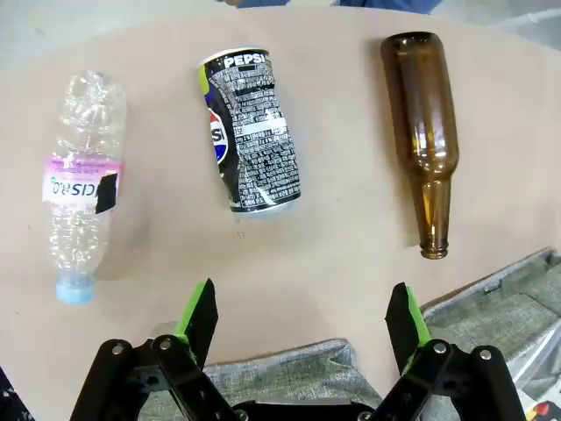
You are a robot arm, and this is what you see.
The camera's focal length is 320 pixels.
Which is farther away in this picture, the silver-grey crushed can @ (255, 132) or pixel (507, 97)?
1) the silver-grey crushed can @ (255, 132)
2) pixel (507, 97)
2
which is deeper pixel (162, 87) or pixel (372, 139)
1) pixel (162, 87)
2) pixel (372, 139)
2
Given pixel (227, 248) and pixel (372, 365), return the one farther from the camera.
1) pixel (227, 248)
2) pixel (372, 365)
2
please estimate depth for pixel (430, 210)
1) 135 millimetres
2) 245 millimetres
2
